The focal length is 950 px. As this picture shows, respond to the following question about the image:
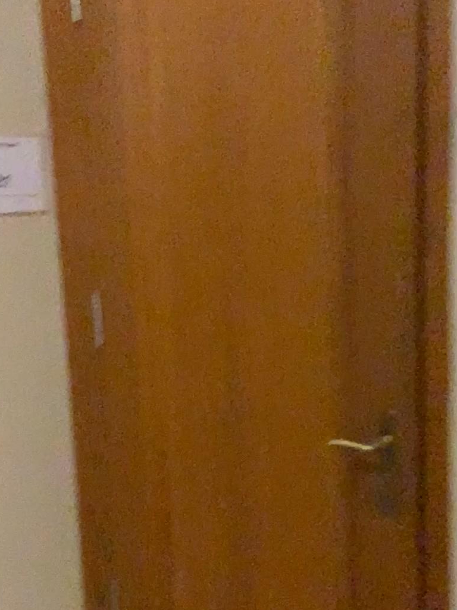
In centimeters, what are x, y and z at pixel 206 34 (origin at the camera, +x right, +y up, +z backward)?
(-5, 64, -230)

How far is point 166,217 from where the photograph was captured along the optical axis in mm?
2465

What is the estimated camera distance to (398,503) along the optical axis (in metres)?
2.04

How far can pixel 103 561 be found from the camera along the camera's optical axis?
283 centimetres

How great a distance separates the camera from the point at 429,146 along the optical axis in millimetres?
1897

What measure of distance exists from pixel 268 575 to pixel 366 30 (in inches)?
51.9

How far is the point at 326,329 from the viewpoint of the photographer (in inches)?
84.3

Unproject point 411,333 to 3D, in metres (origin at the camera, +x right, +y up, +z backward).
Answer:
(0.38, -0.06, -1.97)

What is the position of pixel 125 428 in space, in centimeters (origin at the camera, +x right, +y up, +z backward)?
(-29, -35, -268)

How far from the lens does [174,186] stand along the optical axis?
243cm

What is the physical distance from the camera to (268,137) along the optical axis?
2201 millimetres

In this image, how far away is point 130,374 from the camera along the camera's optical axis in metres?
2.63

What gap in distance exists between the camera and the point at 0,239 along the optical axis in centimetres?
267
